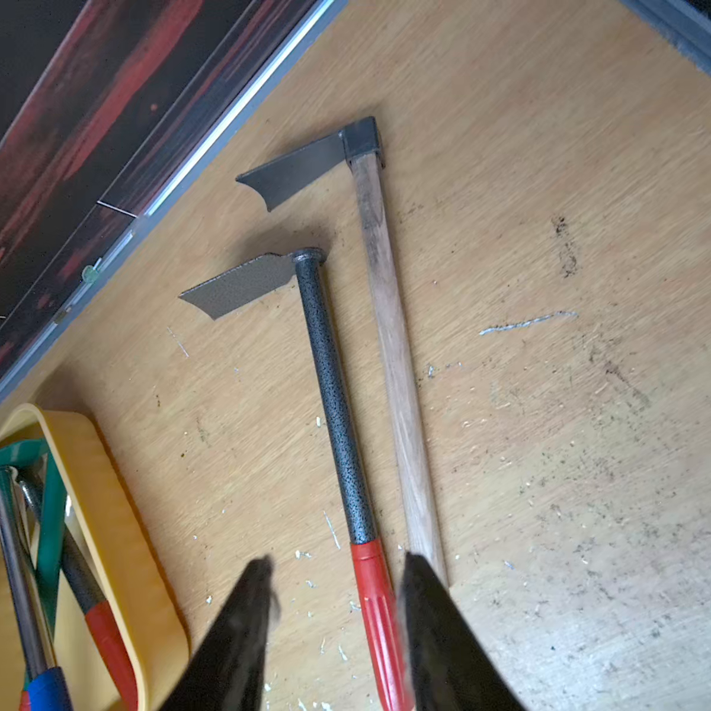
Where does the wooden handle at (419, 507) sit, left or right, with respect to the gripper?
right
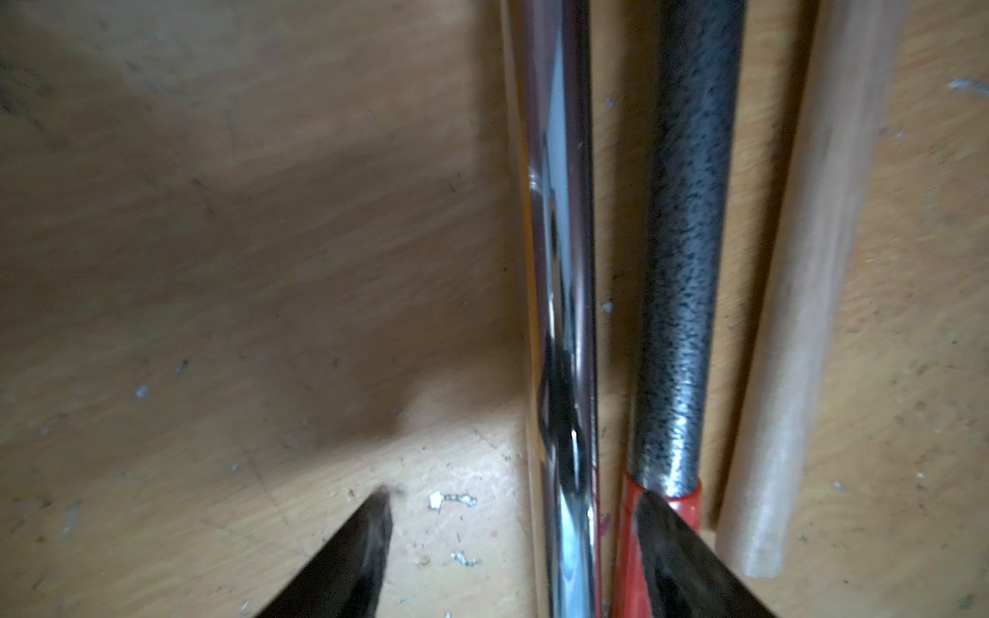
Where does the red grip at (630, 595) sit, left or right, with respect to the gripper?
right
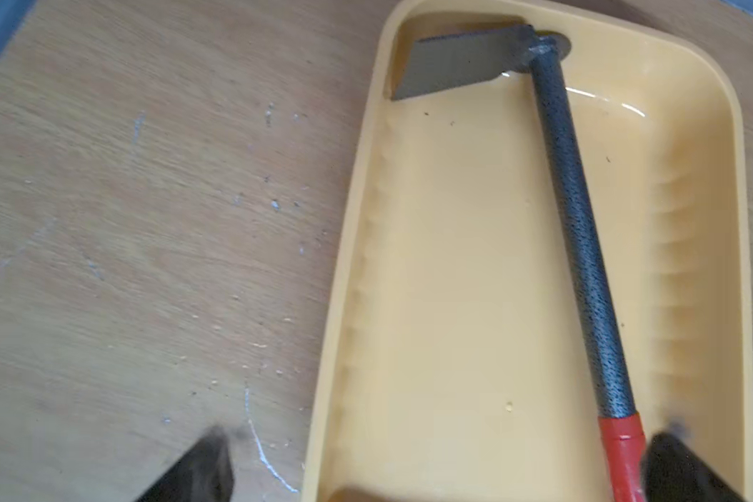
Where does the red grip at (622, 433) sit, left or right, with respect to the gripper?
right
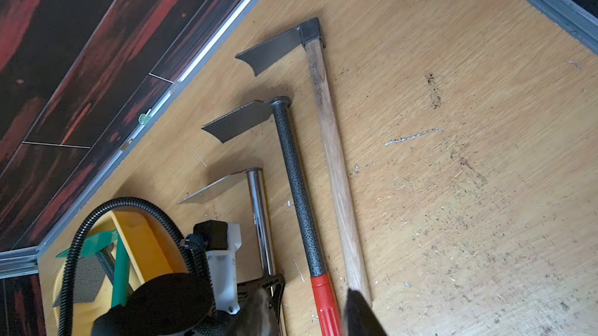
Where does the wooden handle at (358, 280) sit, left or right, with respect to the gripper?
right
